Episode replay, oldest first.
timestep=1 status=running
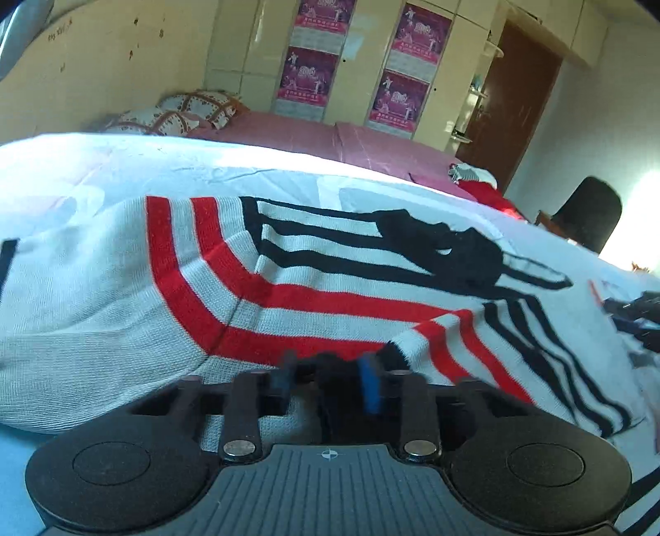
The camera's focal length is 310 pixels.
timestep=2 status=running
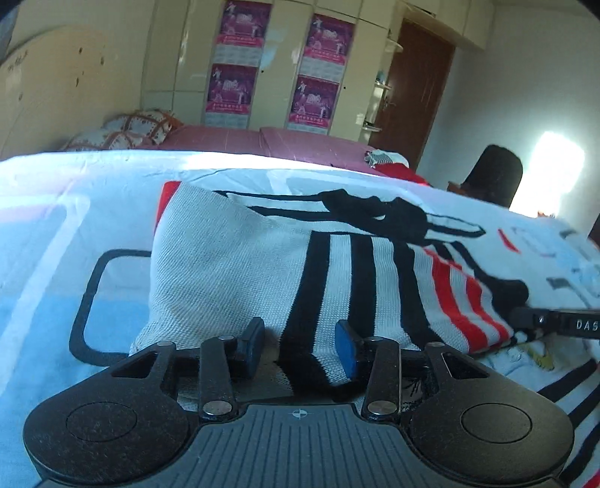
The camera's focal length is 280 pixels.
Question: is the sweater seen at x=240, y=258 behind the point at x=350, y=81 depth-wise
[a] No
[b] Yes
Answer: a

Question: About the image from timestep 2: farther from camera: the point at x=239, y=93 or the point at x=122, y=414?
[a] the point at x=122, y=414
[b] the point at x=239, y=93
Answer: b

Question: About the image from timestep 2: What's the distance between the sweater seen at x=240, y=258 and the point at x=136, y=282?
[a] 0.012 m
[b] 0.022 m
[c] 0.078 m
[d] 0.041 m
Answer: c

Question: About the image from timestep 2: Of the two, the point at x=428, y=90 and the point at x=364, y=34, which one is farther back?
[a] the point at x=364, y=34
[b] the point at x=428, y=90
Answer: b

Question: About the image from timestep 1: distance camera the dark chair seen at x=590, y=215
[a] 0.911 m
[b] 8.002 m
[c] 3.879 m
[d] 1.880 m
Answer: d

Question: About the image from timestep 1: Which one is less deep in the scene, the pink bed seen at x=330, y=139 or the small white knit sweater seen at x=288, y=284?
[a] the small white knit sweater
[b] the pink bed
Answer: a

